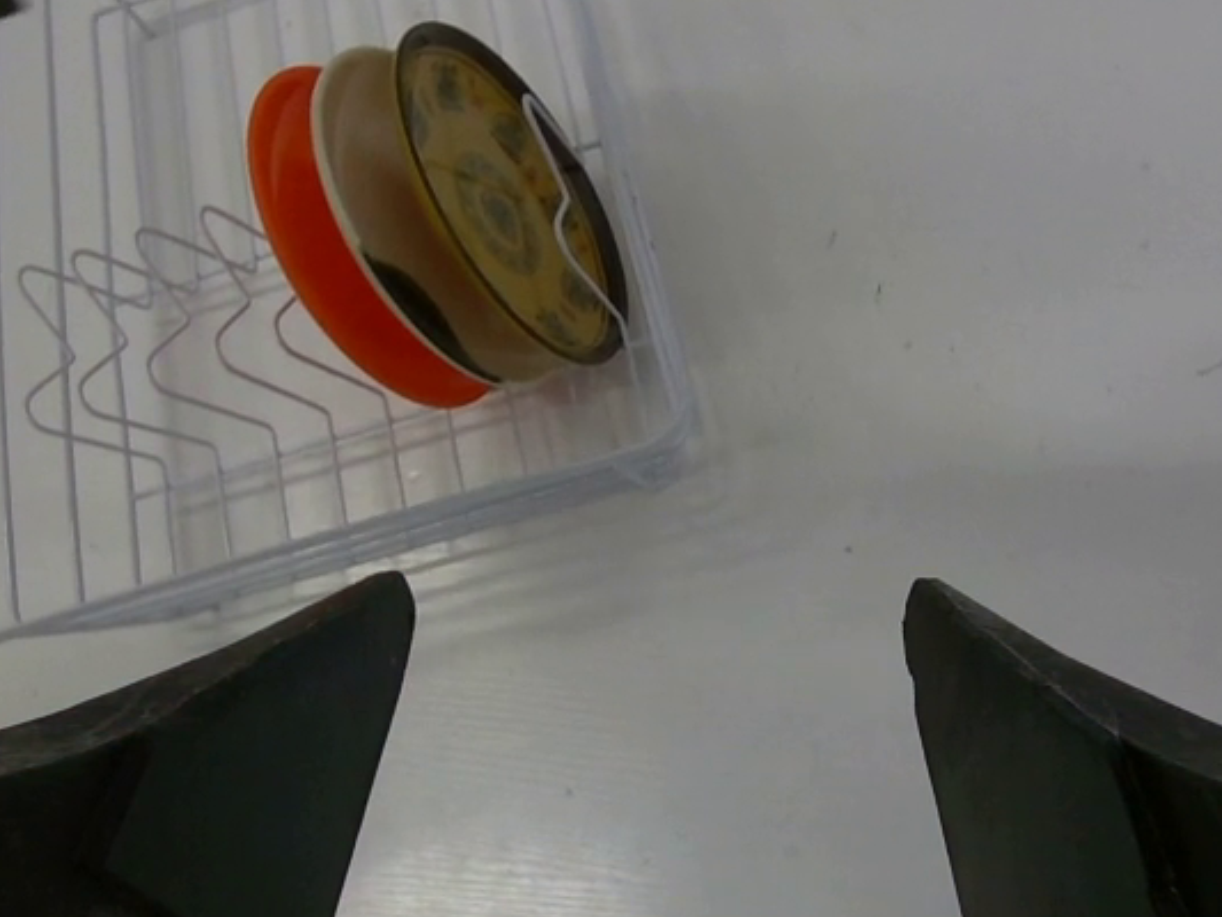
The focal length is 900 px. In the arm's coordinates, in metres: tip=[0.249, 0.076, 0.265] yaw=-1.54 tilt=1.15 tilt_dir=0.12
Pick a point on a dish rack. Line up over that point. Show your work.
Dish rack: pixel (166, 448)
Where the gripper would land: (789, 681)
Gap right in the picture ~ -0.317 m
Gap up in the picture ~ 0.119 m
Picture right, in the arm's axes = (cos(yaw), sin(yaw)) = (cos(-1.54), sin(-1.54)) = (0.031, -1.000)
Picture up, in the arm's axes = (-sin(yaw), cos(yaw)) = (1.000, 0.031)
Move = gap right * picture right + gap up * picture up = -0.317 * (0.031, -1.000) + 0.119 * (1.000, 0.031) = (0.109, 0.321) m
Target = tip + move = (0.249, 0.076) + (0.109, 0.321) = (0.358, 0.397) m
Length of the move = sqrt(0.109**2 + 0.321**2) = 0.339 m
Lined up already (within 0.02 m)? 0.339 >= 0.02, so no
